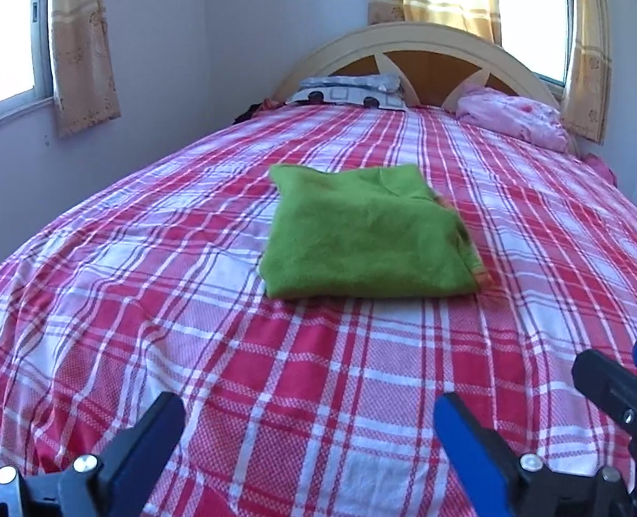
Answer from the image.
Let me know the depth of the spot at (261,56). 63.3 inches
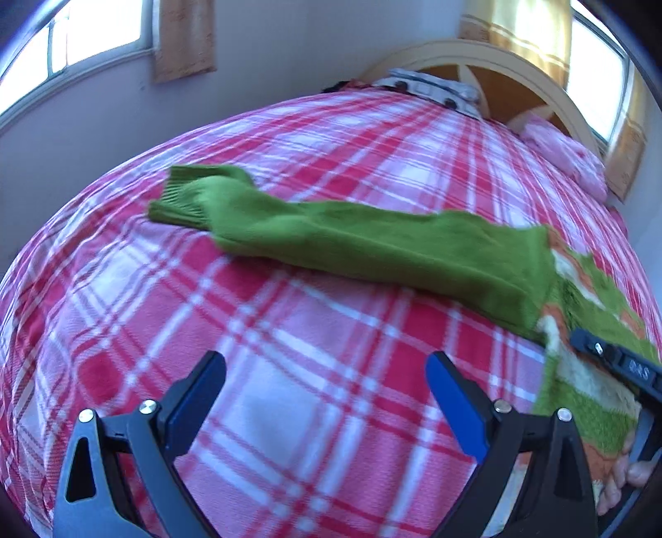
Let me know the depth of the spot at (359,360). 4.9 inches
